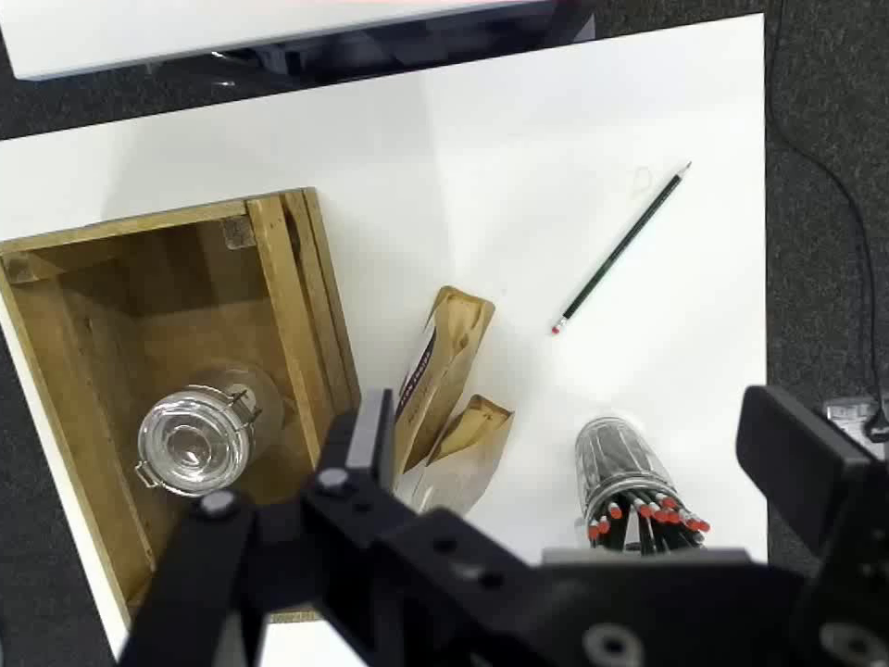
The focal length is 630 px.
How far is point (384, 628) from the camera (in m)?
0.097
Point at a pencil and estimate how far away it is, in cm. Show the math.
Position in the image: (676, 179)
Edge pixels: (552, 333), (689, 163)
Span in pixels = sqrt((689 - 552)^2 + (333 - 163)^2) = 218 px
True span: about 18.9 cm
Distance = focal length * true span / span in pixels = 630 * 18.9 / 218 = 54.6 cm
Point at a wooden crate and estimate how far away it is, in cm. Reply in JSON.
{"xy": [149, 297], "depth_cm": 62.6}
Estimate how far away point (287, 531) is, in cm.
10.9
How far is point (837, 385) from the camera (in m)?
1.340
